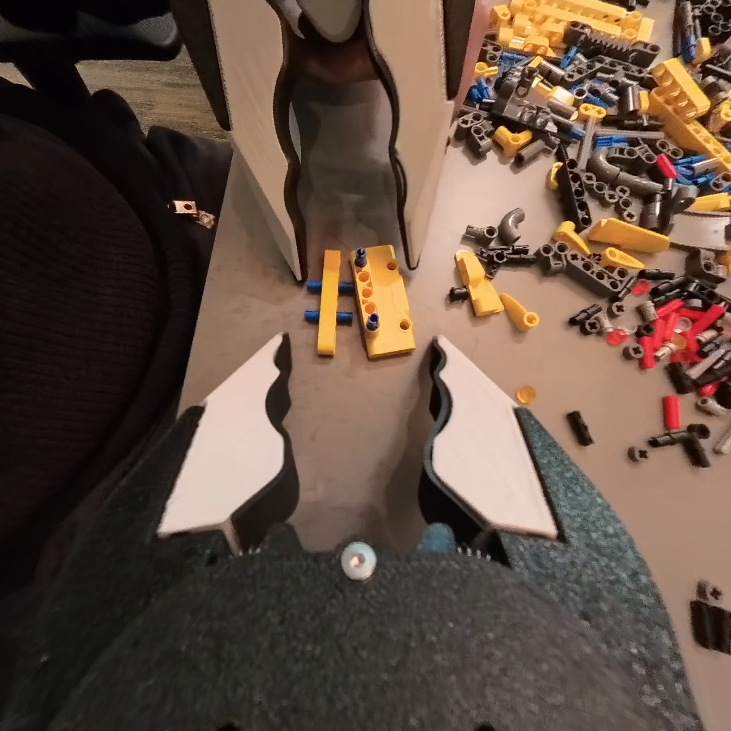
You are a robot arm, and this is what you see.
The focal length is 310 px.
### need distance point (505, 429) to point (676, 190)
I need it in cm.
Approx. 17.5 centimetres.

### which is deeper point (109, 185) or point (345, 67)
Point (109, 185).

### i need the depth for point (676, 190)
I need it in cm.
Approx. 15.5 centimetres.

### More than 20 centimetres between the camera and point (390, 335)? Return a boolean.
False

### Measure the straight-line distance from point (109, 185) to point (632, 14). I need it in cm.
Approx. 36.9 centimetres.

